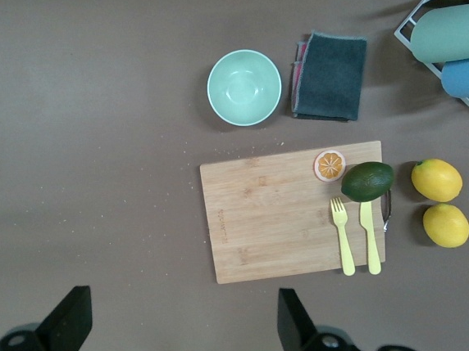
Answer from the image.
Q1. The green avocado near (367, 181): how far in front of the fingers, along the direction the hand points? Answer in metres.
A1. Approx. 0.356m.

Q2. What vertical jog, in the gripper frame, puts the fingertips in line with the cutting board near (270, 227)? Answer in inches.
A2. Shift 3.1in down.

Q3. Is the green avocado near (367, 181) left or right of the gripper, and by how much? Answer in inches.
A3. Just about 10.8in to the right.

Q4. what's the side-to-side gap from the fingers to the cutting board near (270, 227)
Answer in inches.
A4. Something like 5.2in to the right.

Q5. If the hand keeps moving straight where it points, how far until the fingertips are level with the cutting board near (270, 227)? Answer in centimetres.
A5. Around 42.2cm forward.

